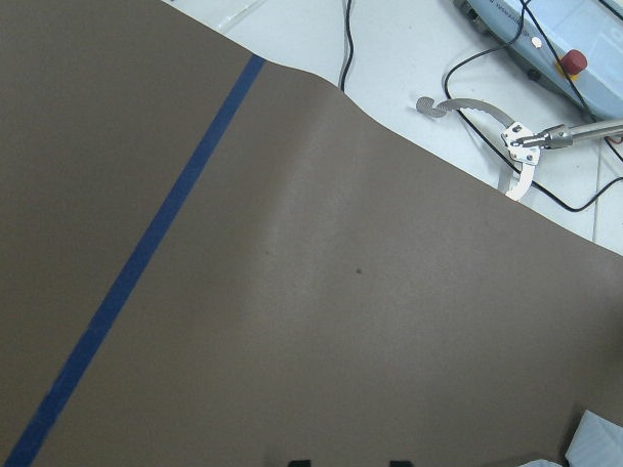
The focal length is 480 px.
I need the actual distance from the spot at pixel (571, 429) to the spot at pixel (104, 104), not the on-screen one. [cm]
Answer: Best guess: 36.5cm.
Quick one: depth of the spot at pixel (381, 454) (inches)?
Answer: It's about 10.5in away.
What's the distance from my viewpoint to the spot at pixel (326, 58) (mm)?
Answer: Somewhere near 508mm.
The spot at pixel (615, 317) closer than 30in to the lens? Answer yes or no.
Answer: yes
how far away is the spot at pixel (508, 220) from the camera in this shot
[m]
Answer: The spot at pixel (508, 220) sits about 0.363m away.
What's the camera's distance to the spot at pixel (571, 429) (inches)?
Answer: Around 12.4in.
